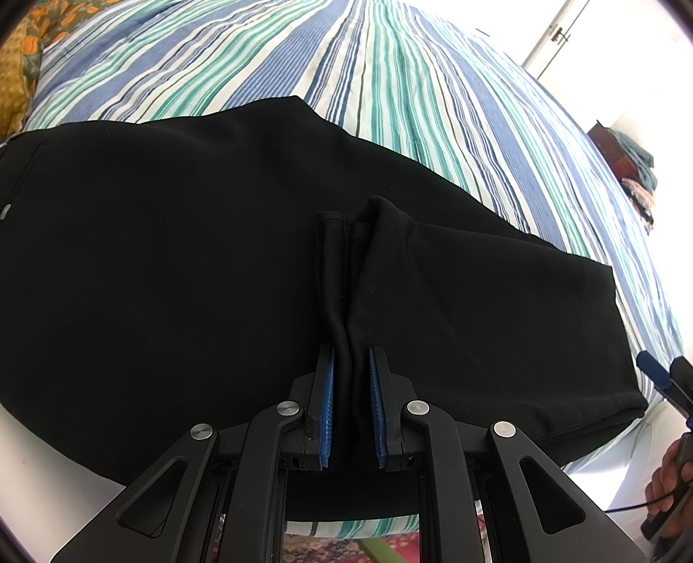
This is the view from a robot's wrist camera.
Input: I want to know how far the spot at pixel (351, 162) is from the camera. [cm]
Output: I'd estimate 17.9 centimetres.
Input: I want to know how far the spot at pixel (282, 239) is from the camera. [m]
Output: 0.145 metres.
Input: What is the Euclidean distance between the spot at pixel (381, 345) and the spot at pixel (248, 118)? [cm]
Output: My estimate is 17.5 centimetres.
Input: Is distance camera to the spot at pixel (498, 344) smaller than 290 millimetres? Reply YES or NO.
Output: YES.
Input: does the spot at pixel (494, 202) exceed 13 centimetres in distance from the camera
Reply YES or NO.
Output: YES.
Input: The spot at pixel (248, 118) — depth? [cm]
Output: Estimated at 16.8 centimetres.
